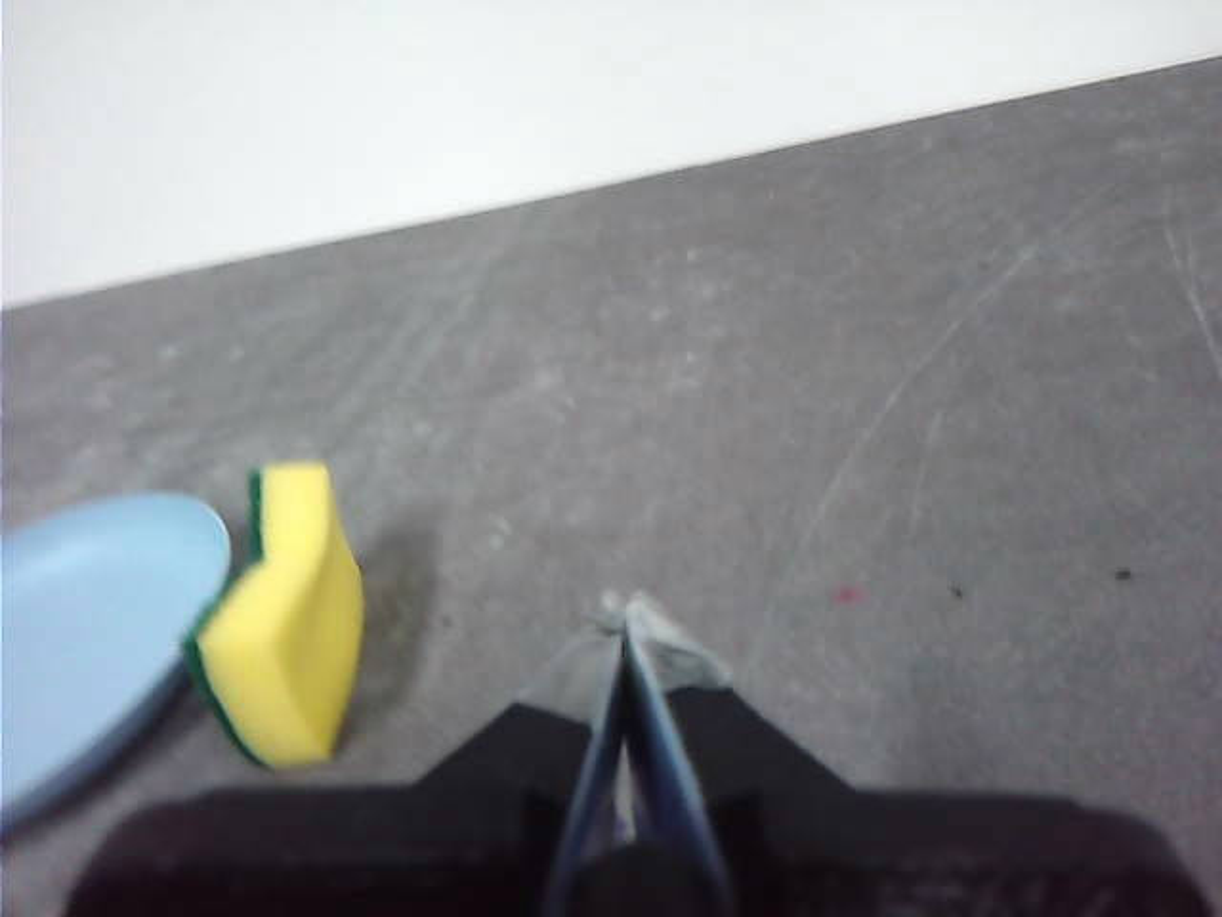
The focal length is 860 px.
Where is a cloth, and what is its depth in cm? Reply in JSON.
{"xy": [289, 619], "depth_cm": 28.5}
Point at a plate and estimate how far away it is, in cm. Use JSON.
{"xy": [86, 633], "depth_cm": 39.3}
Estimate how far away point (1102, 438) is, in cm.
34.3
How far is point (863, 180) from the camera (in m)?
0.628
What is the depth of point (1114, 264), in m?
0.448
